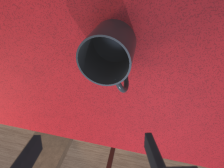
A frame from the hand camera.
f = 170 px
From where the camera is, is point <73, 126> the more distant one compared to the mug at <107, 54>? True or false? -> true
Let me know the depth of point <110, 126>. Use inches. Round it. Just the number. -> 18
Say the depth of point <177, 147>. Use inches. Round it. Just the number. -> 18
